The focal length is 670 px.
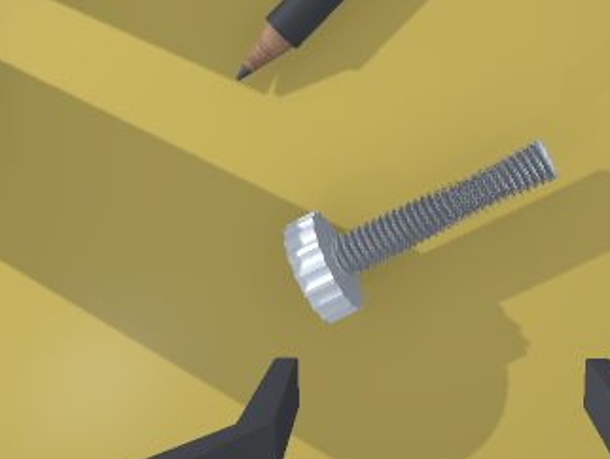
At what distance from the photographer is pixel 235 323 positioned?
27.3 centimetres

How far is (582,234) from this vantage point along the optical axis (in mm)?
241

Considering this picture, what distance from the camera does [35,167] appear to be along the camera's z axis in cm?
27.5

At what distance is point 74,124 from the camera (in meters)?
0.268

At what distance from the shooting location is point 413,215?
226 millimetres

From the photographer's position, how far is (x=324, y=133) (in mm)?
251
